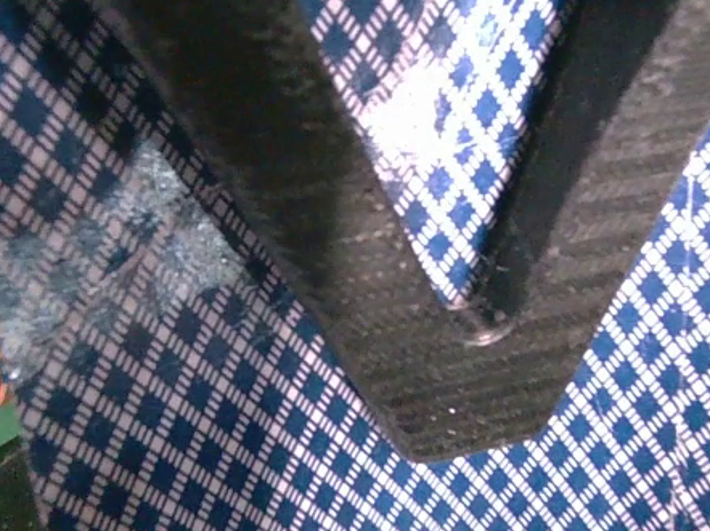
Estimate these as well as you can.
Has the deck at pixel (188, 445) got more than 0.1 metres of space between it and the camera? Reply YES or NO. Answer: NO
